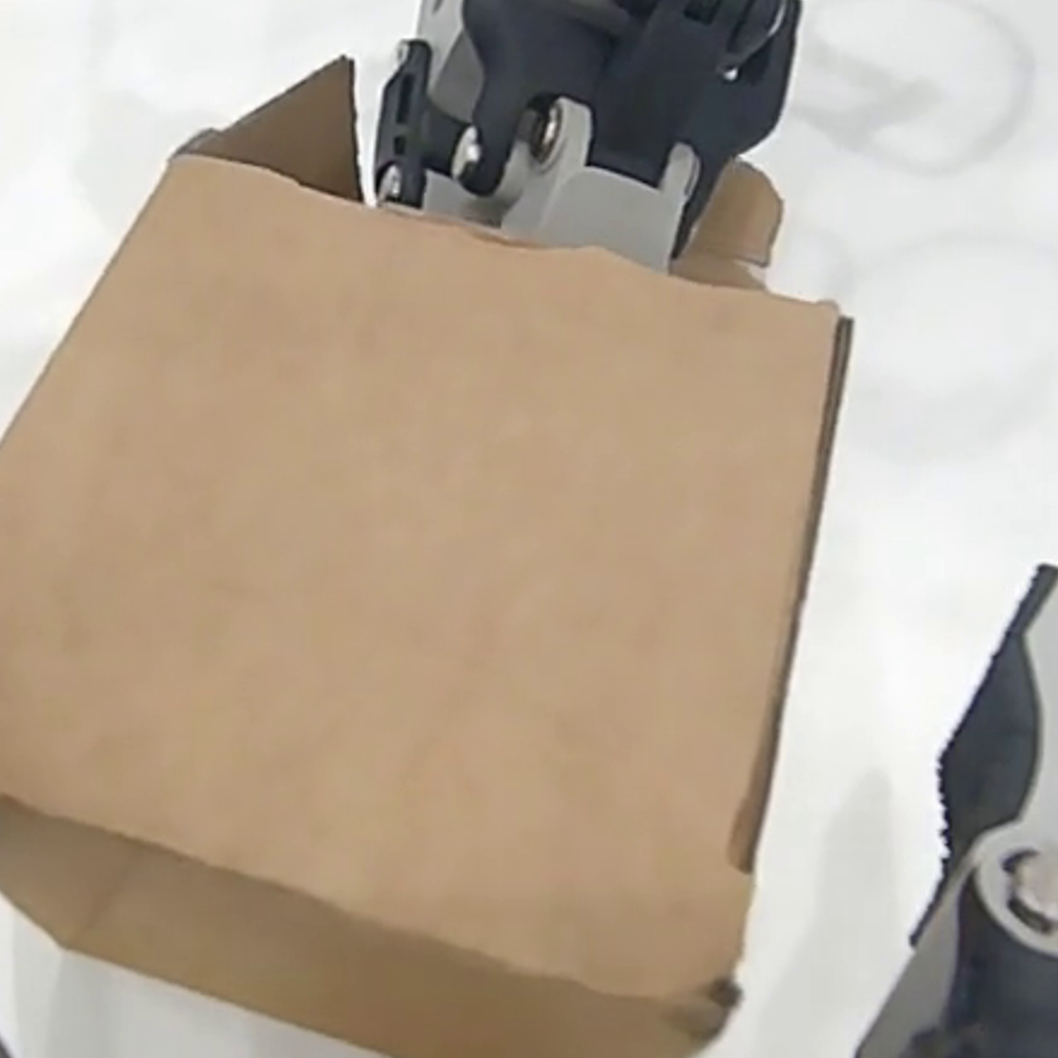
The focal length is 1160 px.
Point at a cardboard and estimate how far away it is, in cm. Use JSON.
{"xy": [345, 647], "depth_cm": 9.7}
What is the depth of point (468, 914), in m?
0.085
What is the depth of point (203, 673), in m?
0.096
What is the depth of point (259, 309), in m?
0.120
